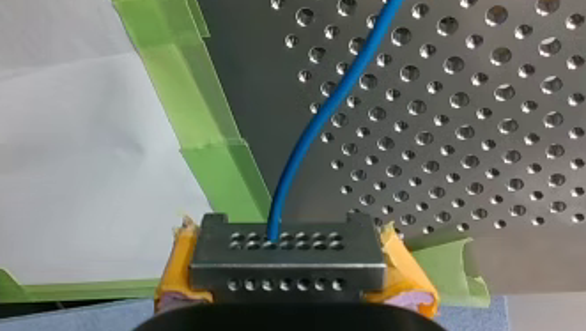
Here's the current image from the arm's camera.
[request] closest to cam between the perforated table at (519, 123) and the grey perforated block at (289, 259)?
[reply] grey perforated block
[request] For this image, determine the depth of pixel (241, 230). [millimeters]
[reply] 119
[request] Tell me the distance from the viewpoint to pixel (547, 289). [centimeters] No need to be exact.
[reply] 35
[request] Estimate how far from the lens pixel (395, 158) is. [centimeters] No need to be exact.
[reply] 30
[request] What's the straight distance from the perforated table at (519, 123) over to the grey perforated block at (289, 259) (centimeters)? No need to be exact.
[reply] 20
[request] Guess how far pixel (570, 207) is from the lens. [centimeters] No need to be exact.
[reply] 30
